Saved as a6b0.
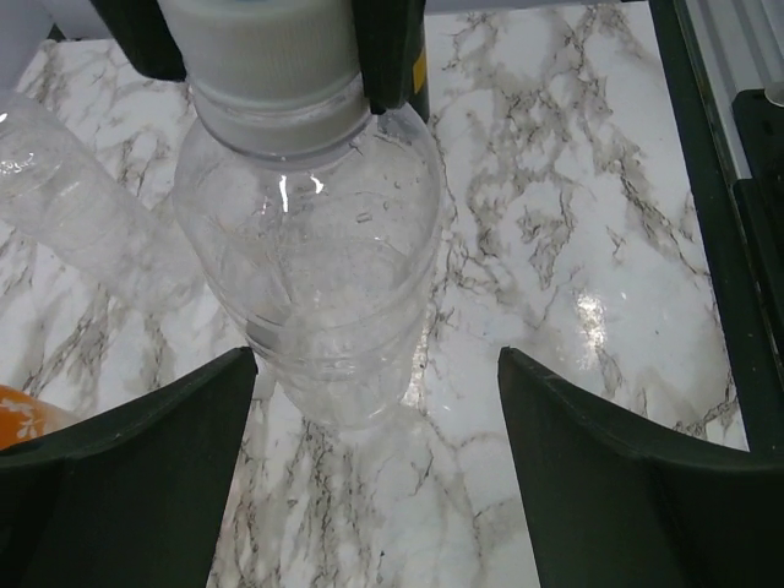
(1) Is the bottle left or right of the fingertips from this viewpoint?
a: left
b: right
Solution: a: left
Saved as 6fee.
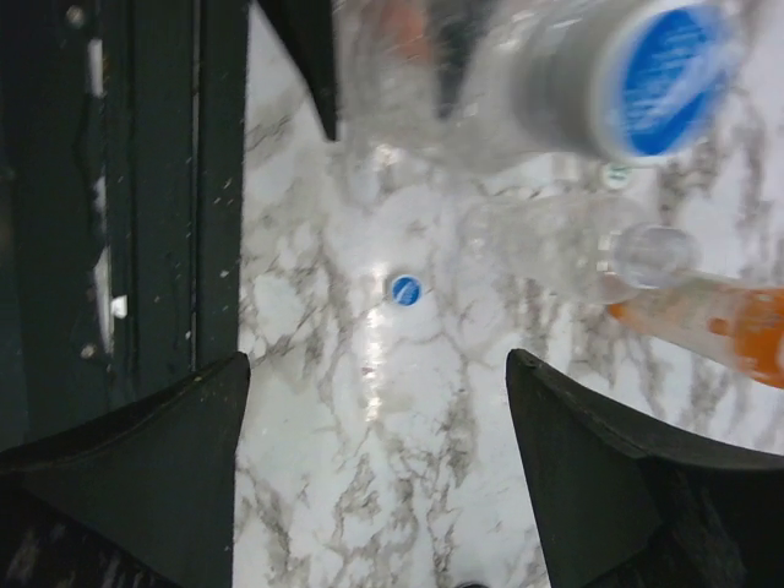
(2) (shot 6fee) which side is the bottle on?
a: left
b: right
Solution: b: right
